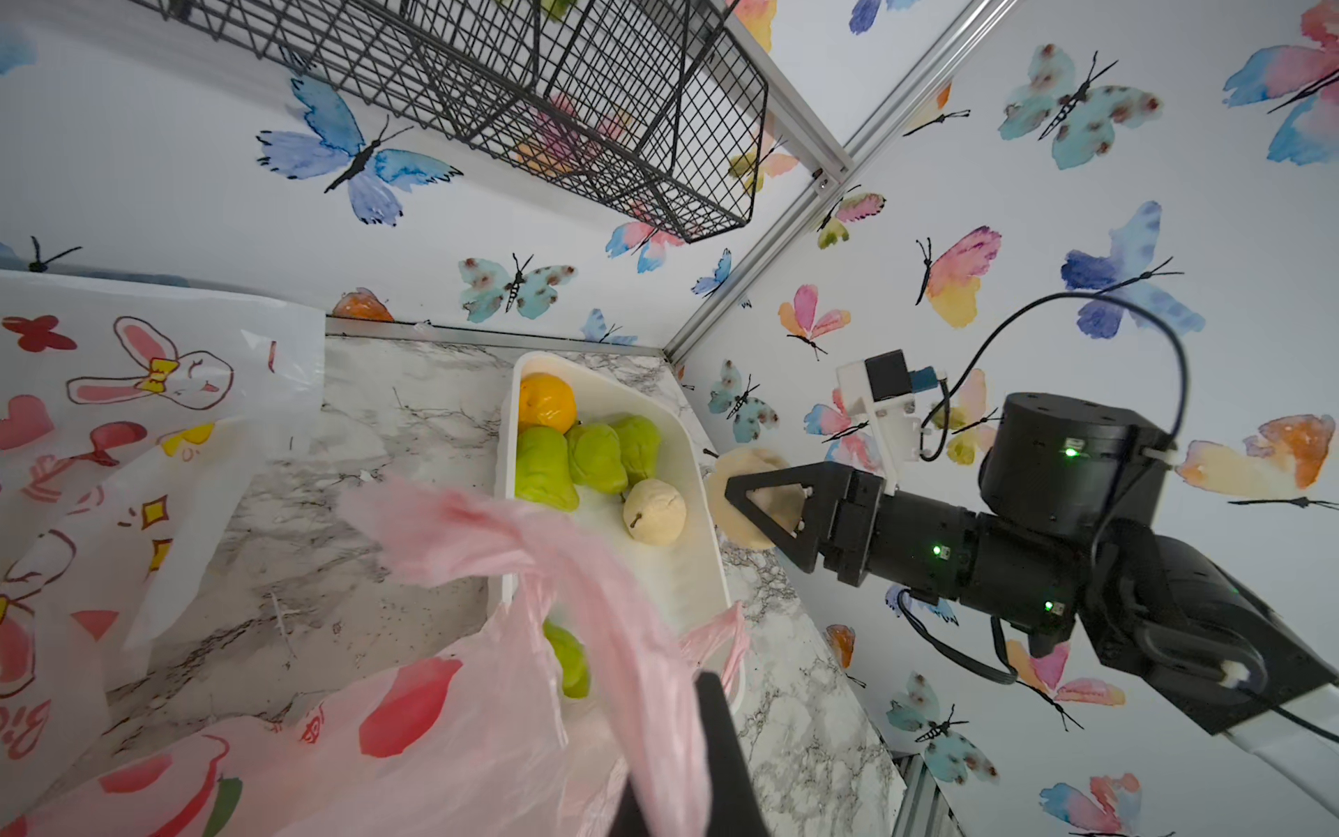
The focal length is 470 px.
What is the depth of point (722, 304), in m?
0.82
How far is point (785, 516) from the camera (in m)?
0.29
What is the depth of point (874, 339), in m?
0.70
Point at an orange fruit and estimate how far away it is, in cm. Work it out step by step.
Position in the image: (546, 393)
Edges: (520, 402), (575, 404)
Apparent size = √((575 − 520)² + (404 − 402)²) = 55 px
Real size ≈ 5.7 cm
Distance = focal length × real size ÷ apparent size = 470 × 5.7 ÷ 55 = 48.7 cm
